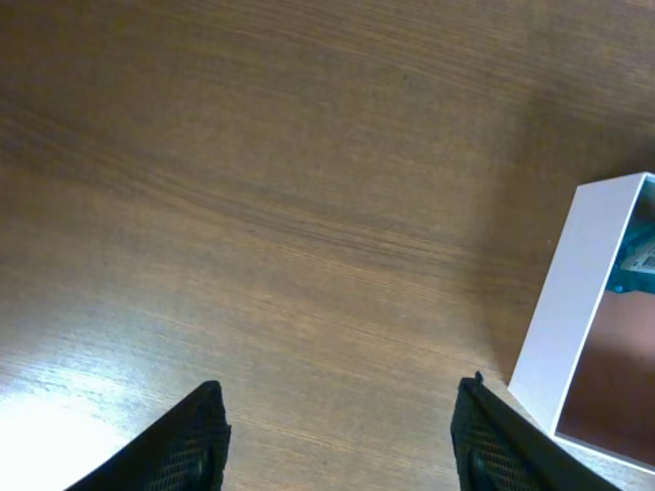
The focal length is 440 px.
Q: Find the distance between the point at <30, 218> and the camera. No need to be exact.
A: About 17 inches
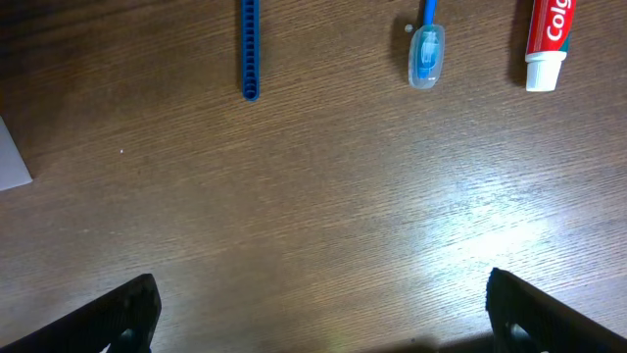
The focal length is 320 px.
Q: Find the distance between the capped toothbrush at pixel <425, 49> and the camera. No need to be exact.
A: About 8 inches
